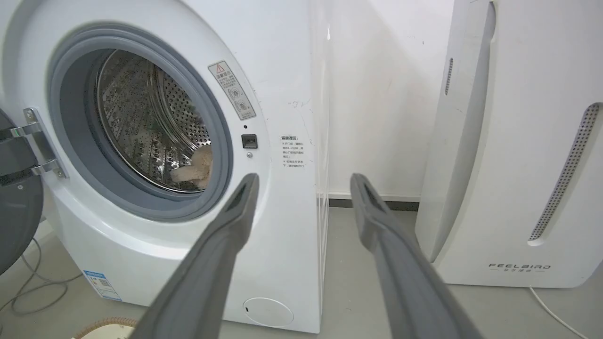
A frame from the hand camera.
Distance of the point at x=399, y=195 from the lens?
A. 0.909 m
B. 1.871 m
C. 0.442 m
A
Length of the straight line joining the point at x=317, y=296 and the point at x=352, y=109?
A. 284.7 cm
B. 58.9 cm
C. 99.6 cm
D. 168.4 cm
B
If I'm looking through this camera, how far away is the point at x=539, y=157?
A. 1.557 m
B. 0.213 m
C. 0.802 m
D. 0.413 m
D
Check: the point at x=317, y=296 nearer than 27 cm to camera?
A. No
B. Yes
A
